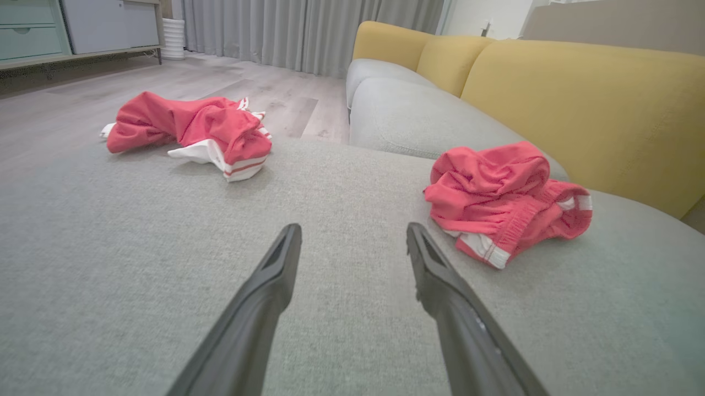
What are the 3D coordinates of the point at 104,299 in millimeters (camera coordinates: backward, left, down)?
(-165, 159, 57)

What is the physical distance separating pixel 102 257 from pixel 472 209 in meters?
0.300

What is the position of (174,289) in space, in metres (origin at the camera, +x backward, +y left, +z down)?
(-0.178, 0.120, 0.054)

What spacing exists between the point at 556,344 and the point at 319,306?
0.178 m

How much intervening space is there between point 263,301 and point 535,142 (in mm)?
1092

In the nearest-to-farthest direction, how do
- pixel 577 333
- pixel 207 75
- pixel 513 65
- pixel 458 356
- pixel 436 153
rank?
pixel 458 356 < pixel 577 333 < pixel 436 153 < pixel 513 65 < pixel 207 75

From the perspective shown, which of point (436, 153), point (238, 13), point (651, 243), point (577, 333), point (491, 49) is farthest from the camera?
point (238, 13)

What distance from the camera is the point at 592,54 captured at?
0.775 meters

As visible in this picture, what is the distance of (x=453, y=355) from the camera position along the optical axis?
0.068 metres

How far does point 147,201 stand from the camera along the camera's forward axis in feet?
0.793

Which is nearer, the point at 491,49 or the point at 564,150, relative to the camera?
the point at 564,150

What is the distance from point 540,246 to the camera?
0.281 meters

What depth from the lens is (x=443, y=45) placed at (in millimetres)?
1973

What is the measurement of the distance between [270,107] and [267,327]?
201.0 cm

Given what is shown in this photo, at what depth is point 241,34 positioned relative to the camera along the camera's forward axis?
126.47 inches

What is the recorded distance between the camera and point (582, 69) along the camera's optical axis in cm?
77.8

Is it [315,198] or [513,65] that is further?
[513,65]

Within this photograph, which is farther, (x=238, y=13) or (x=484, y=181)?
(x=238, y=13)

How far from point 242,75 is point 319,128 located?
1531mm

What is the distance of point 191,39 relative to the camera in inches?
126.89

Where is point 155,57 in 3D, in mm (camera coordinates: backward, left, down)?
(-2593, 1975, -1526)

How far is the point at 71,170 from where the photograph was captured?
27.2 cm

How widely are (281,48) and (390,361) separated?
388.4 cm
